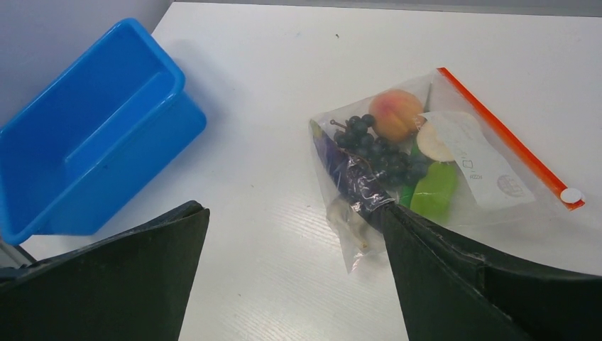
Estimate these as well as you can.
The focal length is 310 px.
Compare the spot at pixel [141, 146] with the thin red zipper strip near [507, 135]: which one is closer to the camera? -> the thin red zipper strip near [507, 135]
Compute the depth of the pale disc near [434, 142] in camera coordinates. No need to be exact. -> 35 centimeters
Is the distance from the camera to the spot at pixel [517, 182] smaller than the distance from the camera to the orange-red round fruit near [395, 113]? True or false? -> true
